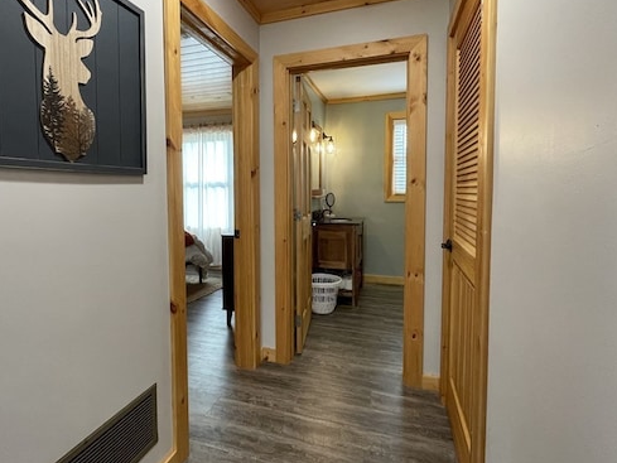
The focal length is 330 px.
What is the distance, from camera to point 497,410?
3.50 feet

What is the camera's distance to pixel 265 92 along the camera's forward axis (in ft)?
7.08

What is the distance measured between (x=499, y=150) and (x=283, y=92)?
1.50m

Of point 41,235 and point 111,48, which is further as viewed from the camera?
point 111,48

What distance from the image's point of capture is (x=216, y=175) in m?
5.03

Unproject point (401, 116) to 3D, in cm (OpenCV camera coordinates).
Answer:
(120, -153, 429)

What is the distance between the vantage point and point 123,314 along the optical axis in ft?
3.80

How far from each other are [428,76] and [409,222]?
0.89 metres

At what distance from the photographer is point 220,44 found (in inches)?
67.9

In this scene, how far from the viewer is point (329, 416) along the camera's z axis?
1900 millimetres

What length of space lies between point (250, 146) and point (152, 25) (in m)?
0.97

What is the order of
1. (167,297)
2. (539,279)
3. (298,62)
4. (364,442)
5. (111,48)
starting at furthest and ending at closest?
(298,62), (364,442), (167,297), (111,48), (539,279)

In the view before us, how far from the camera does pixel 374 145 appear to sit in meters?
4.43

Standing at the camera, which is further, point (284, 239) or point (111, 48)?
point (284, 239)

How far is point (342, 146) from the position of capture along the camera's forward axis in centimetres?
453

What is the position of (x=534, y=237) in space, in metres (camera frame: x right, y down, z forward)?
(0.51, 0.01, 0.80)

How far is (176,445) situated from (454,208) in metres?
1.78

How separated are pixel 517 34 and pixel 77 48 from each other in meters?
1.25

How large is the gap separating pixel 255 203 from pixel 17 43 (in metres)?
1.55

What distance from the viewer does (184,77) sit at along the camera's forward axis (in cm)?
344

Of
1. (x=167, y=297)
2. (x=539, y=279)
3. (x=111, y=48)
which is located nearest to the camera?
(x=539, y=279)

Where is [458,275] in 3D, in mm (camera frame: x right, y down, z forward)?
(735, 207, 1725)

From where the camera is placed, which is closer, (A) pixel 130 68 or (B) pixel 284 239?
(A) pixel 130 68
